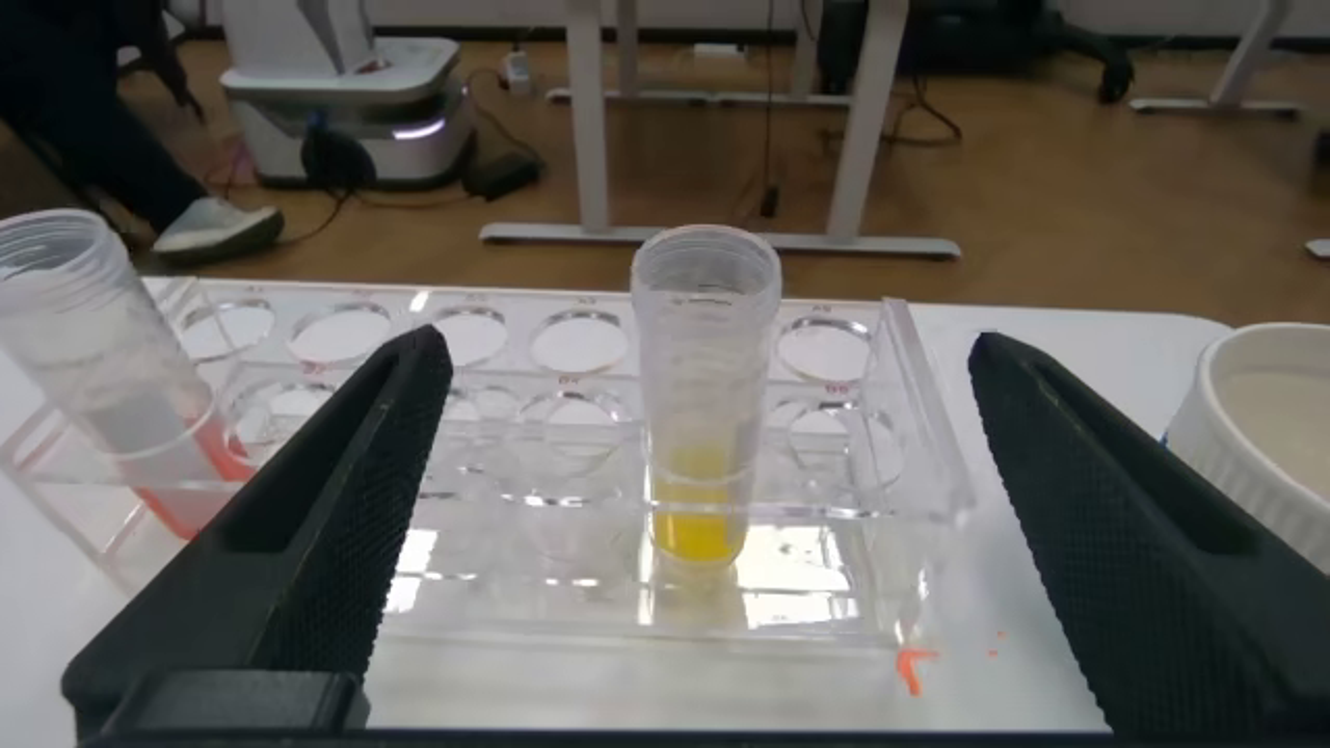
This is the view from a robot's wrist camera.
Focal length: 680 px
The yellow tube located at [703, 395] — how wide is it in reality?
2.7 cm
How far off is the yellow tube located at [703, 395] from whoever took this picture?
14.4 cm
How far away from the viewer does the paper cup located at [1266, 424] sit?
16.8 cm
